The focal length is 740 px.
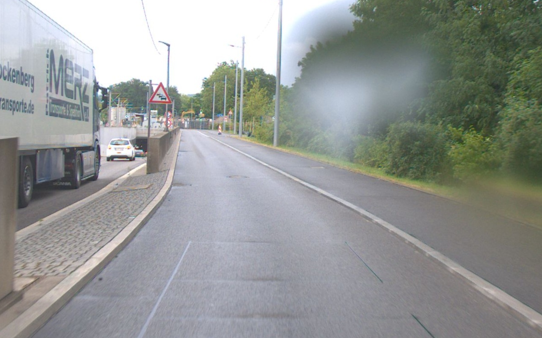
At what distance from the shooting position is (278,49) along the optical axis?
167 ft

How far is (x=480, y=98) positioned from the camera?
2268cm

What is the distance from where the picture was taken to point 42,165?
16.5 metres

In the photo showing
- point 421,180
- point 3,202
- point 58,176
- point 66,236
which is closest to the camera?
point 3,202

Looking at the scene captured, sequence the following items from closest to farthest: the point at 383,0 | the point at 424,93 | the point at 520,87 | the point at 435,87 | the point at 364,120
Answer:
the point at 520,87 < the point at 435,87 < the point at 424,93 < the point at 383,0 < the point at 364,120

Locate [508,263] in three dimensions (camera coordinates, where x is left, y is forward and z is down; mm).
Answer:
(-2677, 8279, 1015)

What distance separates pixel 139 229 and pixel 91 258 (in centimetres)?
251

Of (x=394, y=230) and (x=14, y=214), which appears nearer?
(x=14, y=214)

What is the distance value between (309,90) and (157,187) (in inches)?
1826

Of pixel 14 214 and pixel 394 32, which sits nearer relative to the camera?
pixel 14 214

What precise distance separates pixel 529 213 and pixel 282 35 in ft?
127

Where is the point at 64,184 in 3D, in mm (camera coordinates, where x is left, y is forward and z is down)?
(5491, 19783, 389)

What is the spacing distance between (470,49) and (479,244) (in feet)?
62.3

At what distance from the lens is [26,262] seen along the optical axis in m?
8.29

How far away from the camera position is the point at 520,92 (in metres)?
19.9

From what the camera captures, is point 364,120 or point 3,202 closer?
point 3,202

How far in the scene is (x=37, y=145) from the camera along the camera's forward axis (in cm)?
1556

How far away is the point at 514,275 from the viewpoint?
25.1 feet

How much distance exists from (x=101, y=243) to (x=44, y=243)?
2.72 feet

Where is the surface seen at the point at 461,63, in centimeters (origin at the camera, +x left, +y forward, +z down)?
(-615, 2354, -326)

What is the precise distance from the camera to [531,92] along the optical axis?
780 inches

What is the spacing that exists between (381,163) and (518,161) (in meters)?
13.5

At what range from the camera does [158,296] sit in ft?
23.2
